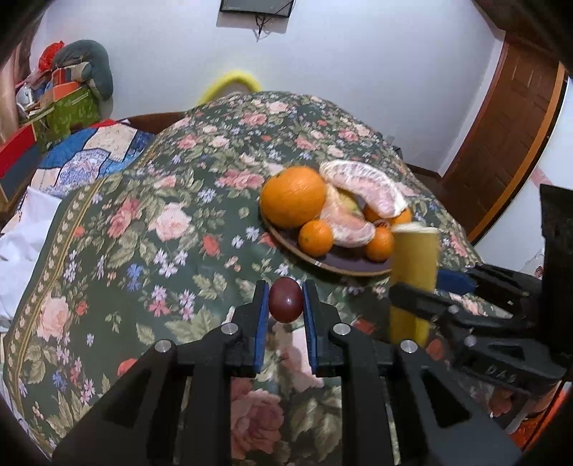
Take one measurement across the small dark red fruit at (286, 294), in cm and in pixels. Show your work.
True size: about 2.6 cm
Opposite edges: (286, 276), (286, 323)
Apparent size = 323 - 276 = 47 px
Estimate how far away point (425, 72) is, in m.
1.119
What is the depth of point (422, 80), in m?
1.175
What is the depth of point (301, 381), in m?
0.132
